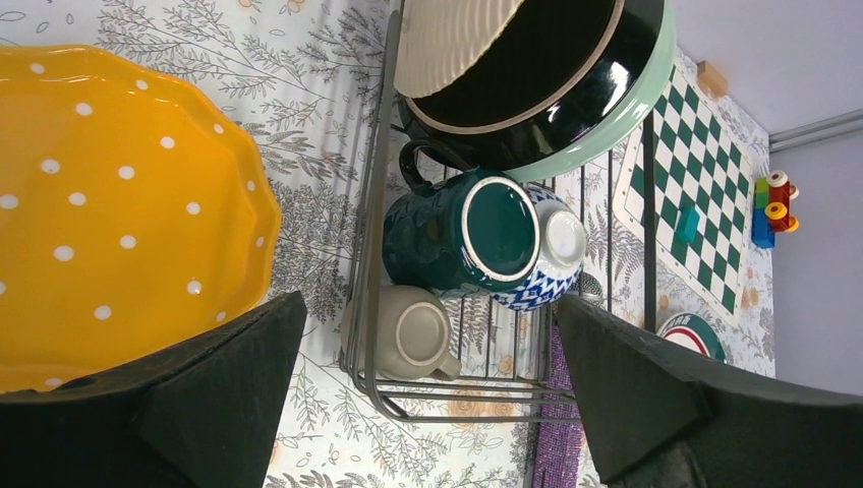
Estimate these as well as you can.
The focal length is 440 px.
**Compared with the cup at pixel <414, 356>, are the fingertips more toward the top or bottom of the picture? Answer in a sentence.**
The fingertips are closer to the top edge than the cup at pixel <414, 356>.

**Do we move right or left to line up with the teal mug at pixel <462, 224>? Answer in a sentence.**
Relative to the end effector, the teal mug at pixel <462, 224> falls on the right.

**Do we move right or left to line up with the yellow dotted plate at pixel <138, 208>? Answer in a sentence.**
Relative to the end effector, the yellow dotted plate at pixel <138, 208> falls on the left.

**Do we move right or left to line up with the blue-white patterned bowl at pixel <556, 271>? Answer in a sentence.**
Relative to the end effector, the blue-white patterned bowl at pixel <556, 271> falls on the right.

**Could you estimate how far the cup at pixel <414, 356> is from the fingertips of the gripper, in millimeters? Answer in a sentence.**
The separation between the fingertips and the cup at pixel <414, 356> measures 132 mm.

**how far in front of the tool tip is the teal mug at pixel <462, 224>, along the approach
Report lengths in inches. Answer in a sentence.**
The along-axis distance from the fingertips to the teal mug at pixel <462, 224> works out to 4.0 in.

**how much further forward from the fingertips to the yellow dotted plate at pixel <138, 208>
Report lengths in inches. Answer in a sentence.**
The axial distance from the jaws to the yellow dotted plate at pixel <138, 208> is 4.1 in.

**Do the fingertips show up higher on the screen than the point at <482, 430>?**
Yes.

